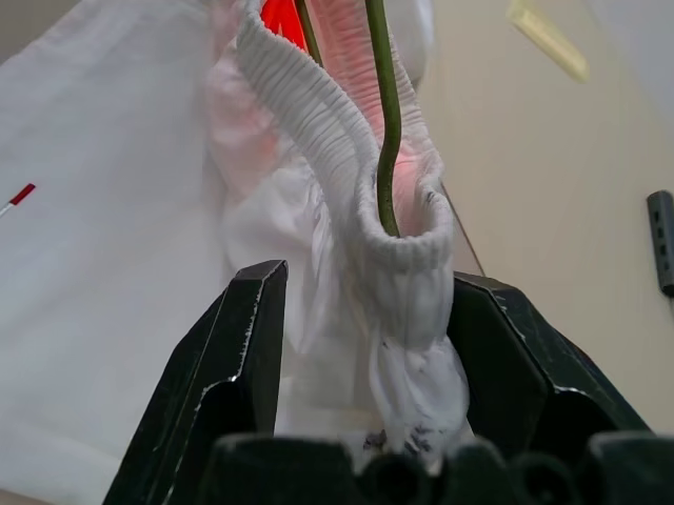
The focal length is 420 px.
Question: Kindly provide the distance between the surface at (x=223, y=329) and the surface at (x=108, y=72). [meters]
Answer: 0.245

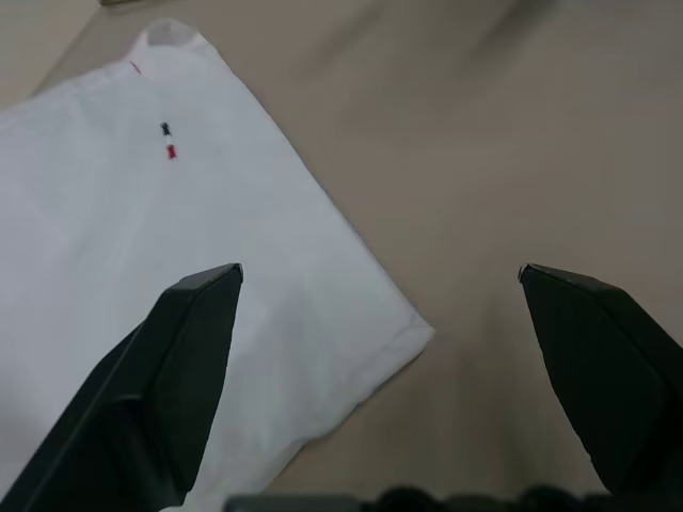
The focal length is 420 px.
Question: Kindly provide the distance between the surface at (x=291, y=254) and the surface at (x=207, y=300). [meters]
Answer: 0.081

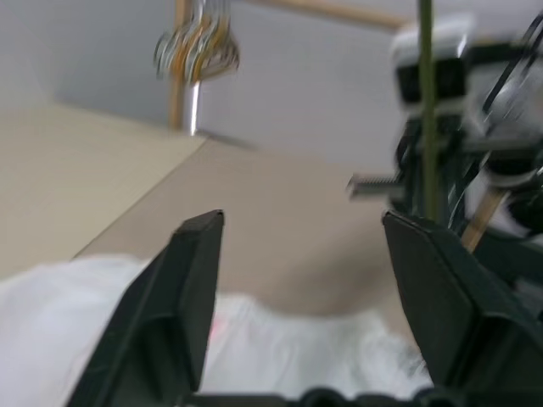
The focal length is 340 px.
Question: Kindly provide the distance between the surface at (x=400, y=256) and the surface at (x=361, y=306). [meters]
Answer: 0.262

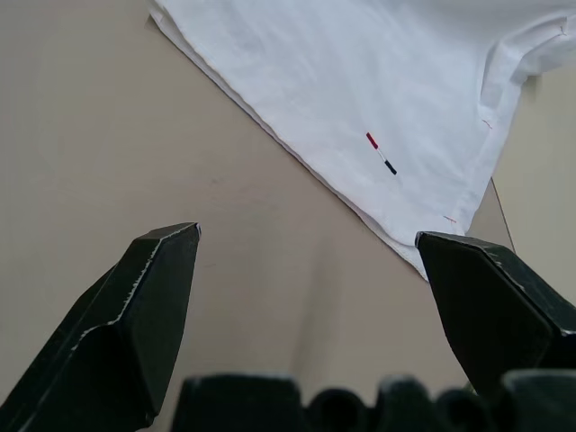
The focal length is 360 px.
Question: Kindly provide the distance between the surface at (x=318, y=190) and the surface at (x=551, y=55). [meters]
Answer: 0.293

